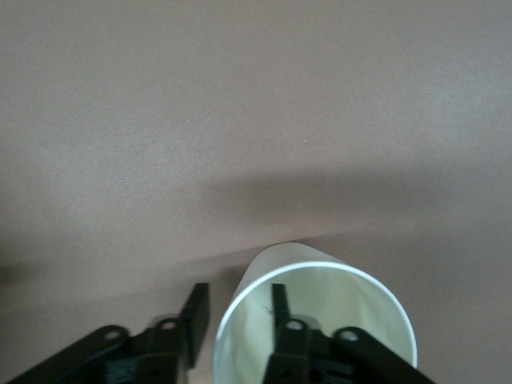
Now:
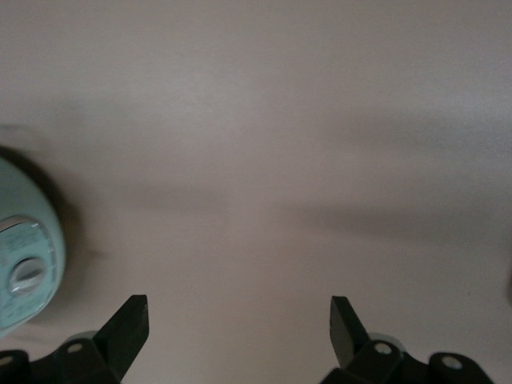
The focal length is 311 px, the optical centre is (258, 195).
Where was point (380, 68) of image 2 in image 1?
out of view
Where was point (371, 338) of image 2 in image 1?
on the gripper
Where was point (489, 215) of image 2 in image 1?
out of view
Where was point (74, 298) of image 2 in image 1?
out of view
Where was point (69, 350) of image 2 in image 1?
on the gripper
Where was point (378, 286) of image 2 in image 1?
out of view
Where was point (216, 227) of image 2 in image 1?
[257, 137]
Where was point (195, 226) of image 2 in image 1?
[215, 146]
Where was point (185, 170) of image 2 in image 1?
[174, 39]
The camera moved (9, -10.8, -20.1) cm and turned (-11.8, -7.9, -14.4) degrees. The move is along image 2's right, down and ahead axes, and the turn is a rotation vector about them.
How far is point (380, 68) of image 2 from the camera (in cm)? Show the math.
Match in image 1: out of view, so can't triangulate
Depth ~ 31.1 cm
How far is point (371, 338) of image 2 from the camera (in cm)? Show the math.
Match in image 1: it moves with the camera, so can't triangulate
Depth ~ 11.5 cm
